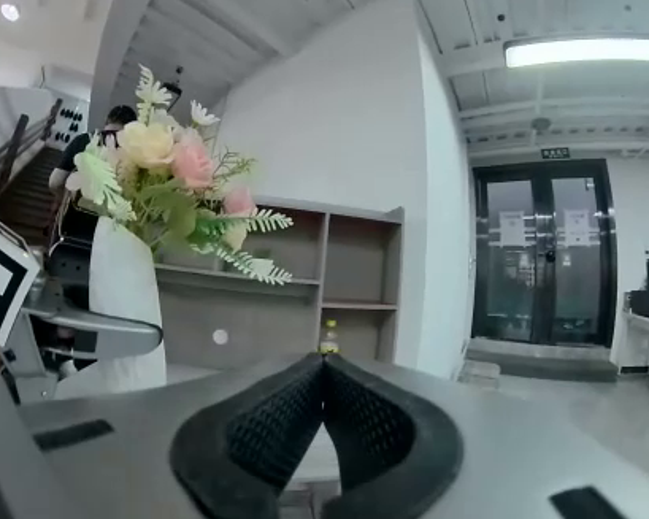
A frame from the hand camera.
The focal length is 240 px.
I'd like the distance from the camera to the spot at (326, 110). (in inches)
around 49.9 inches
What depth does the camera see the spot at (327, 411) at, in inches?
around 4.1 inches
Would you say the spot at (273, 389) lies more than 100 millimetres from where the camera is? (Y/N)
N
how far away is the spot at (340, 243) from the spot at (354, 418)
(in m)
around 0.791 metres
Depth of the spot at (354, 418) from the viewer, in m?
around 0.086 metres
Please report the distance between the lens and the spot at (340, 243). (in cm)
around 86.6 centimetres
